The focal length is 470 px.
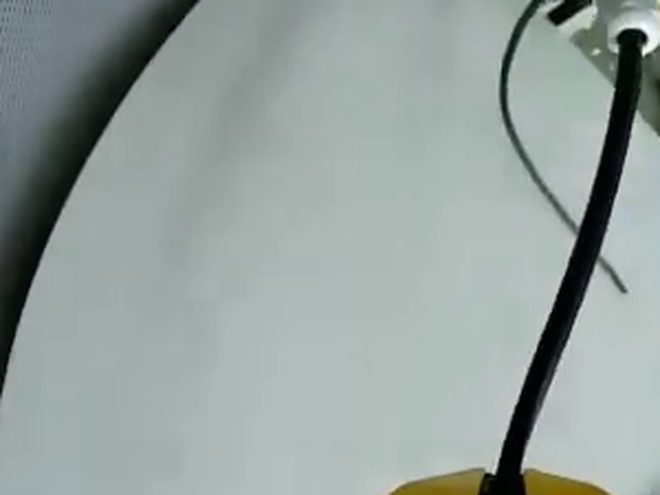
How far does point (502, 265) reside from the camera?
323 millimetres

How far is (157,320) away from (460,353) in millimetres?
180

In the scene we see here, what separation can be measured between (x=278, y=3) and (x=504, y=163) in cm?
22.8

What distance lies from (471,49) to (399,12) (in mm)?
89

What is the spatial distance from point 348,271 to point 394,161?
90 mm

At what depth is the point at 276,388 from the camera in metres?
0.21

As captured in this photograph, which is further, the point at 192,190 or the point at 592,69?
the point at 592,69

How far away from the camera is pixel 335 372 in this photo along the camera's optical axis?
0.23 m

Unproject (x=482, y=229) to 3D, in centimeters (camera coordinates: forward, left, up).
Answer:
(32.6, -11.1, 1.3)

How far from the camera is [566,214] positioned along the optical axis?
39.5cm

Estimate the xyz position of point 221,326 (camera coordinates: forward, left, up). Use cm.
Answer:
(21.3, 5.2, -3.6)

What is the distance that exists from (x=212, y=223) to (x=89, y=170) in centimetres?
7.0

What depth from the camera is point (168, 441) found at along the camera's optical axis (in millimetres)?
182

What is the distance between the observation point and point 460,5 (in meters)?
0.43

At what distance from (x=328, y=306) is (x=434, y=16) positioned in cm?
30.4

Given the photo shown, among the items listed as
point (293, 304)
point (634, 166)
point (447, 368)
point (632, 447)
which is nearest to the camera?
point (293, 304)

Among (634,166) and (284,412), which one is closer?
(284,412)

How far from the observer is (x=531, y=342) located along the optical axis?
0.31 metres

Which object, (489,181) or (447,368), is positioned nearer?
(447,368)

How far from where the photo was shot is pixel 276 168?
0.26 m

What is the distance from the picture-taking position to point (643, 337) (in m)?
0.40

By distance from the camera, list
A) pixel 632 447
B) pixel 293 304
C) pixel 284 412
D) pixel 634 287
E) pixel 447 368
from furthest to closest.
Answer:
pixel 634 287 > pixel 632 447 > pixel 447 368 > pixel 293 304 > pixel 284 412

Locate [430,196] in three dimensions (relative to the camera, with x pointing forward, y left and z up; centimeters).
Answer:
(31.1, -6.8, 3.5)
